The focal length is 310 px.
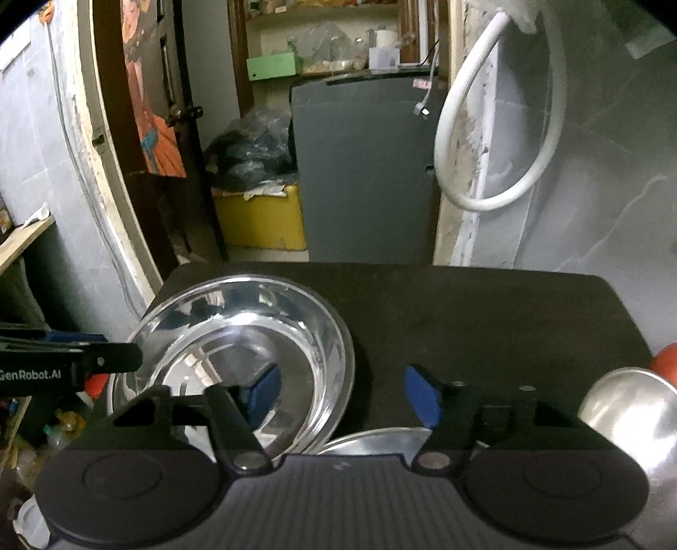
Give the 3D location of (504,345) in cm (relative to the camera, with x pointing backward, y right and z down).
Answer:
(-21.6, 12.2, 3.7)

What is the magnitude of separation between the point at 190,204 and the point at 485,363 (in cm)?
134.0

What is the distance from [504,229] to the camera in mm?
512

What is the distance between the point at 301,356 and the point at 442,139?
277mm

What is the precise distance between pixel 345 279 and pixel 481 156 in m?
0.343

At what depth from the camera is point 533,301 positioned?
24.8 cm

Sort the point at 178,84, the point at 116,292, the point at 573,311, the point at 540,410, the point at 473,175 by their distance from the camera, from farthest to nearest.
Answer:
the point at 178,84 → the point at 116,292 → the point at 473,175 → the point at 573,311 → the point at 540,410

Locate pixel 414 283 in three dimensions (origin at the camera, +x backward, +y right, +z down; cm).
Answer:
(-27.3, 6.3, -1.1)

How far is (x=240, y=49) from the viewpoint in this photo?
1203mm

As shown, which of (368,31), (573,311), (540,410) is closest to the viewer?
(540,410)

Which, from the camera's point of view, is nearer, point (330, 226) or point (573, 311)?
point (573, 311)

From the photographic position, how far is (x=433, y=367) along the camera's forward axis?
20.7cm

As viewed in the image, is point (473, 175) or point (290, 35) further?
point (290, 35)

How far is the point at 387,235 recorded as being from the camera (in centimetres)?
97.7

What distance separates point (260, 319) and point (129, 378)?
0.364 ft

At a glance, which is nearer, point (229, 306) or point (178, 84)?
point (229, 306)

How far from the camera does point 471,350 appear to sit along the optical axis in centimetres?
21.4

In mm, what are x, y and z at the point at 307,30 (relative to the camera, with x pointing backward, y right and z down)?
(-1208, -186, -1387)

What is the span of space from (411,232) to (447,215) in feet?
1.374

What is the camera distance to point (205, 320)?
23.2cm

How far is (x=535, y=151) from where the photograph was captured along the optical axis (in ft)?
1.282

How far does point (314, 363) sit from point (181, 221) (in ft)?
4.597

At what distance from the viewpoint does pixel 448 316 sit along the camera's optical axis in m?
0.241
